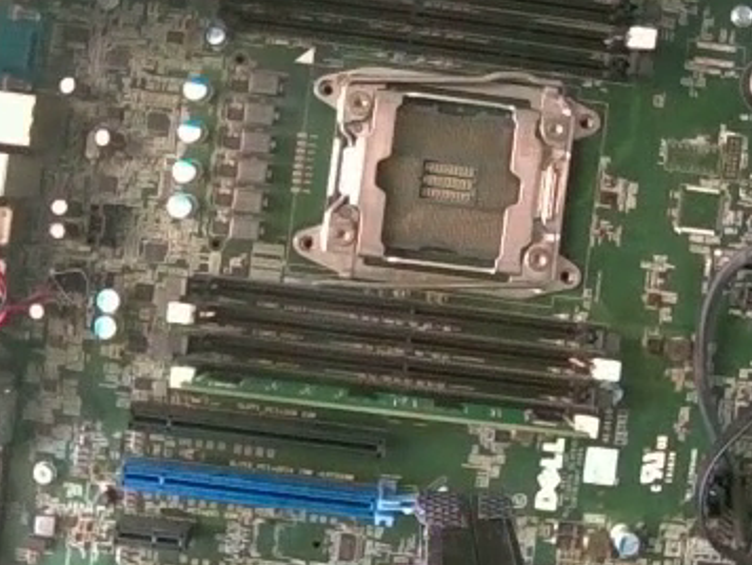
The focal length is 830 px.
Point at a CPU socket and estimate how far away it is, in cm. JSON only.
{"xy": [449, 171], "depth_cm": 30.2}
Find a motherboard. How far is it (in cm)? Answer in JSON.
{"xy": [382, 203], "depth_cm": 29.5}
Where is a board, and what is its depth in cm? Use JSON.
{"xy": [691, 173], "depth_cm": 30.7}
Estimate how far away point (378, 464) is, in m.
0.30
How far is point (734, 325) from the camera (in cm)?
30.6
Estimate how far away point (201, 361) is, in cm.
29.5
